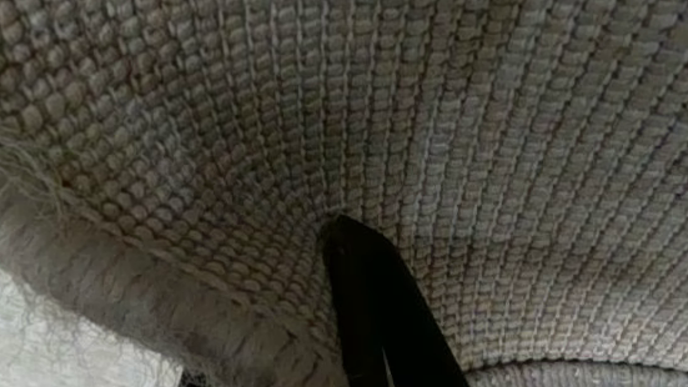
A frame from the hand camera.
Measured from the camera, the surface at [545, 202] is 0.185m away.
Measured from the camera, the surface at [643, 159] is 0.177m away.
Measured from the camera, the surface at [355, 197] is 0.172m away.
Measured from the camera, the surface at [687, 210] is 0.189m away.
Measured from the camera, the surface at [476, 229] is 0.187m away.
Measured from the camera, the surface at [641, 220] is 0.190m away.
